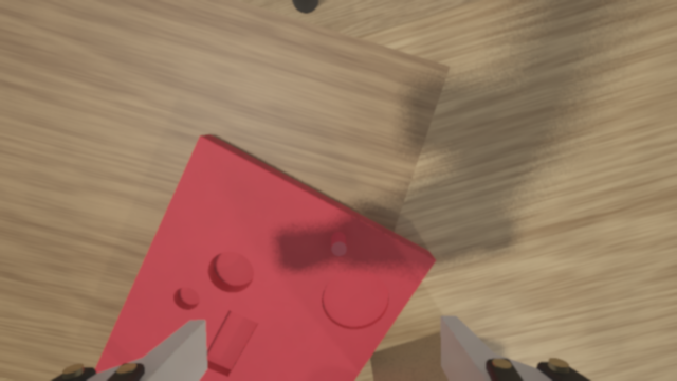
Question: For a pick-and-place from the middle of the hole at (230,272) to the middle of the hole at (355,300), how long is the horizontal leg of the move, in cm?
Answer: 9.0 centimeters

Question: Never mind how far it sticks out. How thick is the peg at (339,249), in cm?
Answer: 0.9 centimeters

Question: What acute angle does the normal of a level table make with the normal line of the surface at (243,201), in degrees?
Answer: 0°

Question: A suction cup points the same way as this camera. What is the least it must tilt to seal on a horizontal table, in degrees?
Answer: 14°

